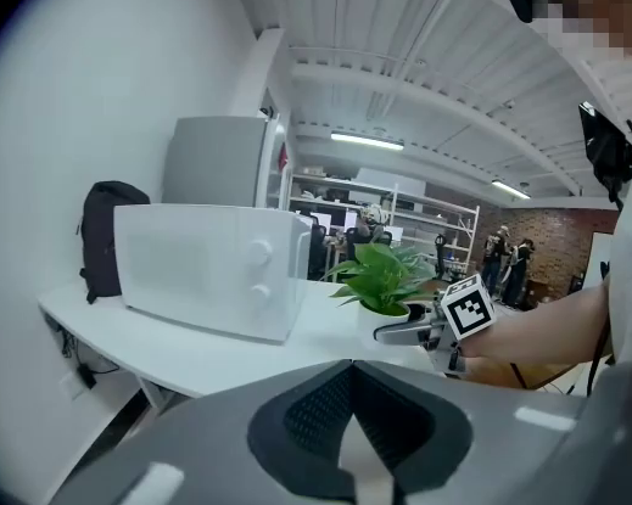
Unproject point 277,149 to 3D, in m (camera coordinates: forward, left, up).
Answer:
(0.939, 0.217, 0.547)

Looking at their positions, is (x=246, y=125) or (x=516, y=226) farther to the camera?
(x=516, y=226)

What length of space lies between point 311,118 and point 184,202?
315.0 centimetres

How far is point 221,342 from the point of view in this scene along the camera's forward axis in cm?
33.1

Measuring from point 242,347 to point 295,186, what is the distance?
3.421 metres

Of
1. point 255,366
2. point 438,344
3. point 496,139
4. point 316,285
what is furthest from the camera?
point 496,139

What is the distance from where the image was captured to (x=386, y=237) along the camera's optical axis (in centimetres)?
195.0

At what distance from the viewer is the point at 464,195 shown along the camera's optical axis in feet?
12.571

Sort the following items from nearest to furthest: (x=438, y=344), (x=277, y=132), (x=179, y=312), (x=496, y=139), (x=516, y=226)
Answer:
(x=438, y=344)
(x=179, y=312)
(x=277, y=132)
(x=496, y=139)
(x=516, y=226)

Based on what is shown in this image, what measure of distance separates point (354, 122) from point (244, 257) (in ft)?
11.781

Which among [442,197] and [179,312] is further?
[442,197]

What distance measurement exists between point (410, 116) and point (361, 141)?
884mm

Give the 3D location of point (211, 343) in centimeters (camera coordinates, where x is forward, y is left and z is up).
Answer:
(32.2, 21.0, -17.1)

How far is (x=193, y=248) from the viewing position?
323 mm

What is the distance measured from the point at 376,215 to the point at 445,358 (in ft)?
5.628

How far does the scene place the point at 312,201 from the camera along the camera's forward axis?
11.134 feet

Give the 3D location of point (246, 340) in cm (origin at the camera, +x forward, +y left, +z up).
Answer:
(34.9, 14.6, -17.4)

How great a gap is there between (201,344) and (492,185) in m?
5.788

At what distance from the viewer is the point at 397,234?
107.65 inches

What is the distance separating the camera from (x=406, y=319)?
0.282 m

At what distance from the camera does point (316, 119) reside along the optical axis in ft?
10.116

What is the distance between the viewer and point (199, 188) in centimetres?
85.6

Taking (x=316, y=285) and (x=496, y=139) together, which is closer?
(x=316, y=285)
